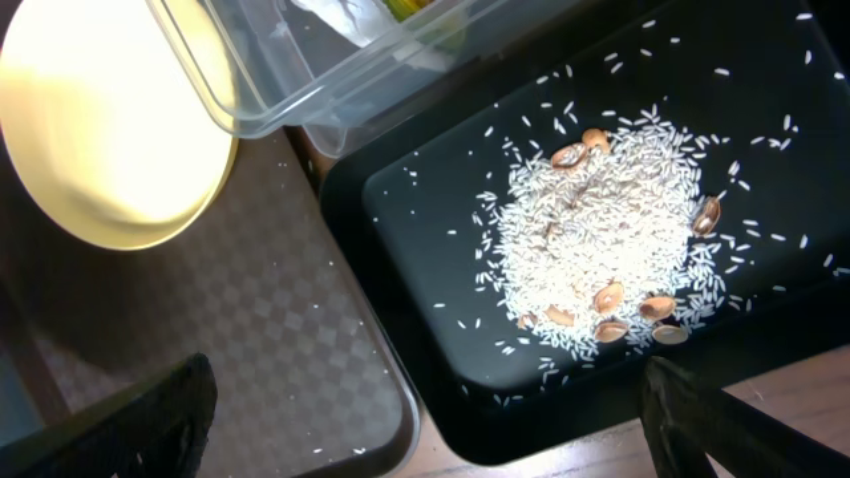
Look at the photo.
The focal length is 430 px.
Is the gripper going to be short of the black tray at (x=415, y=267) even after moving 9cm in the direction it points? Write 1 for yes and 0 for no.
1

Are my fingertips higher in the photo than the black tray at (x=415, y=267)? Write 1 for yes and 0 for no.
0

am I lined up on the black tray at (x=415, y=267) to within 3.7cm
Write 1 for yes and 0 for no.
0

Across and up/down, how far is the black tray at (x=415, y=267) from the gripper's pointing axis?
left 0.5cm, then down 5.7cm

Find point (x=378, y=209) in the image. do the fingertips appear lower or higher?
lower

